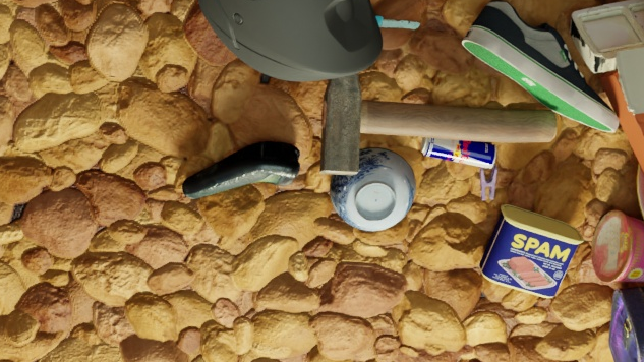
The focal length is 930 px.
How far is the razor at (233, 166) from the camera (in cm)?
116.6
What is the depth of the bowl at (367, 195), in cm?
119.6
